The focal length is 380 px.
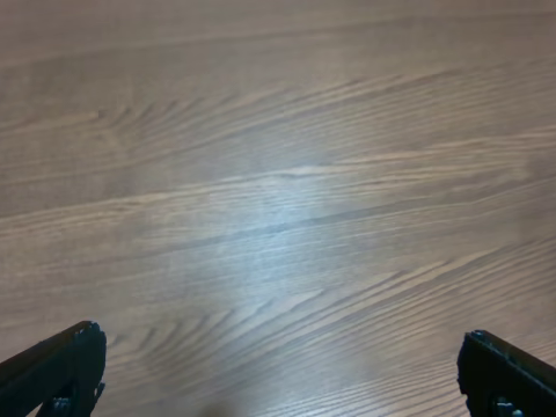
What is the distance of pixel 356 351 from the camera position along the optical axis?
465 millimetres

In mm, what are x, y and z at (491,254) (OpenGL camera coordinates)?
(300, -64, -519)

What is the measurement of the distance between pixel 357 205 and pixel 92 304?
13.81 inches

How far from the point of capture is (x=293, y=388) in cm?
44.6

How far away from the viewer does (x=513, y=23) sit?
0.620m

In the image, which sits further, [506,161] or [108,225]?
[506,161]

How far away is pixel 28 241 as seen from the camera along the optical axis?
0.447 metres

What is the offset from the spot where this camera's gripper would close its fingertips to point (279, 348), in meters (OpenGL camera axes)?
(0.001, -0.135, -0.360)

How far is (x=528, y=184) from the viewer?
1.814ft

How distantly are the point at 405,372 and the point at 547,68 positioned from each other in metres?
0.540

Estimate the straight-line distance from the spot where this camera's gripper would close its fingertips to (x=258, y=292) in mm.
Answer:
379

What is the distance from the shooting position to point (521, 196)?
547 mm

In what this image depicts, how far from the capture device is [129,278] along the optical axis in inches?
17.77

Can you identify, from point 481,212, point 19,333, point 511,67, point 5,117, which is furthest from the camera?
point 511,67

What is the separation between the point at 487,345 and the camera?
0.271 feet

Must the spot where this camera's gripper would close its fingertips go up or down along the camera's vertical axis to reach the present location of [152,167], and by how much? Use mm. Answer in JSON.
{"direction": "up", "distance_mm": 87}

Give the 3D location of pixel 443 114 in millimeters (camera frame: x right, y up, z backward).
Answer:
(249, 142, -561)

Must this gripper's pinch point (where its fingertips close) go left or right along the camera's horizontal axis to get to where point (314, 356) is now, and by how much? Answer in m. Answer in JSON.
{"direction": "right", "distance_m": 0.044}

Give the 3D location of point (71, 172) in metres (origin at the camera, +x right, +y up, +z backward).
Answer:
(-0.257, 0.045, -0.471)

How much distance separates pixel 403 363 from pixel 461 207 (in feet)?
0.753

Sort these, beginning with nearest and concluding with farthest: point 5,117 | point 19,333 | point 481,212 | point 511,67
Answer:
point 19,333 → point 5,117 → point 481,212 → point 511,67

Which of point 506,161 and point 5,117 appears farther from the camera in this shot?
point 506,161

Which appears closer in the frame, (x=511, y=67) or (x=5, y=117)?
(x=5, y=117)

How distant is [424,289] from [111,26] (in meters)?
0.558

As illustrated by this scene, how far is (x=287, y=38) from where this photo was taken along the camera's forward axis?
1.822 feet

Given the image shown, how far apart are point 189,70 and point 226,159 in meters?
0.140

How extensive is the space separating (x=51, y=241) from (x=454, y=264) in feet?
1.691
